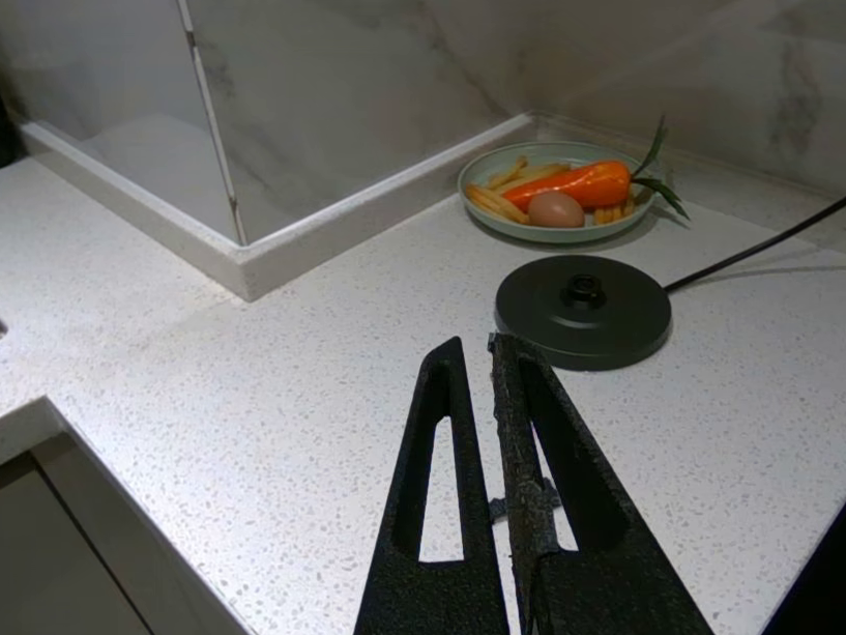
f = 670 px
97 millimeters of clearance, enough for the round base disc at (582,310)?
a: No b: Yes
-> a: No
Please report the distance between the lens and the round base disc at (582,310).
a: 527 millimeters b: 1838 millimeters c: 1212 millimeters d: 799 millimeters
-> a: 527 millimeters
